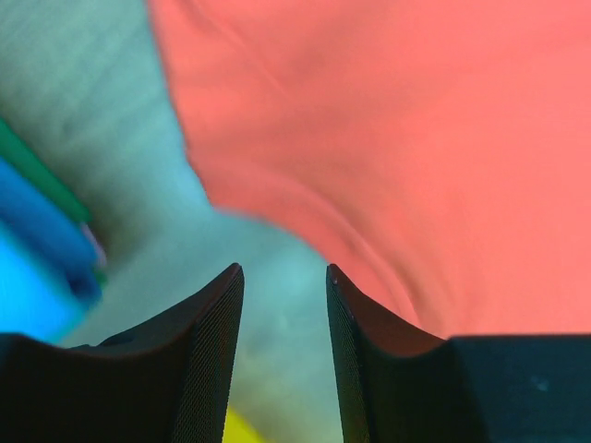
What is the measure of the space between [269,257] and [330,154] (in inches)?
2.86

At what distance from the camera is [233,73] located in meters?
0.189

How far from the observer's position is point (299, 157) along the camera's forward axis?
20.5cm

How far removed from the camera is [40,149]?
0.197m

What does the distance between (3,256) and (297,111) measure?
149 mm

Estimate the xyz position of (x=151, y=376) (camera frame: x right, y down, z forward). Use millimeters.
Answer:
(-23, 23, 56)

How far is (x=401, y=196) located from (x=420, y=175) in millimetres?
16

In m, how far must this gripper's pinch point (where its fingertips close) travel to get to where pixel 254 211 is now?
0.073

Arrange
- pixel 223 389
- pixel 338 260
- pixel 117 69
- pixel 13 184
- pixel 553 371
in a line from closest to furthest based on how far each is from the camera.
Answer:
1. pixel 553 371
2. pixel 223 389
3. pixel 13 184
4. pixel 117 69
5. pixel 338 260

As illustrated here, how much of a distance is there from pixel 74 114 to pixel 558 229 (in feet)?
0.965

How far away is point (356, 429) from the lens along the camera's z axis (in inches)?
3.01

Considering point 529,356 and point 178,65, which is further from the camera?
point 178,65

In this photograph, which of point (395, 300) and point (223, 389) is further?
point (395, 300)

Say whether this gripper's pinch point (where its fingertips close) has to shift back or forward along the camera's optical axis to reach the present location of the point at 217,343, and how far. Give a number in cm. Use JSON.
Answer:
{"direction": "back", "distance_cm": 5.2}

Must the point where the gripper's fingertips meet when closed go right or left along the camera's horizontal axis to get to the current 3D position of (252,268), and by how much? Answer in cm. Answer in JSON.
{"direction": "left", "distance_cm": 2.3}

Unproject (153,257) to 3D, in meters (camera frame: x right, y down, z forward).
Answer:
(-0.089, 0.019, 0.221)

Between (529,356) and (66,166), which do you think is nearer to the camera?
(529,356)

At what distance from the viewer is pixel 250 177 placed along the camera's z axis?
0.208 meters

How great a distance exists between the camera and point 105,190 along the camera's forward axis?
206 millimetres

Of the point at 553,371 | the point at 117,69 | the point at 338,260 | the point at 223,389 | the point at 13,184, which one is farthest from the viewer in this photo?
the point at 338,260

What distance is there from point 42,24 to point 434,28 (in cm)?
19.7

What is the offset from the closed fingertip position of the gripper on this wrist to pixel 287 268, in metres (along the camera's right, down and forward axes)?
(-0.001, 0.010, 0.079)

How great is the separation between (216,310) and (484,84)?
18.8 cm

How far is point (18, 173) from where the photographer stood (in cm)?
17.0

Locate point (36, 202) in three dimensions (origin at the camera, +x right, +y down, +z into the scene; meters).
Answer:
(-0.122, -0.011, 0.166)

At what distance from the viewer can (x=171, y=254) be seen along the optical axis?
0.221 meters

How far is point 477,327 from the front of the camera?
0.250 meters
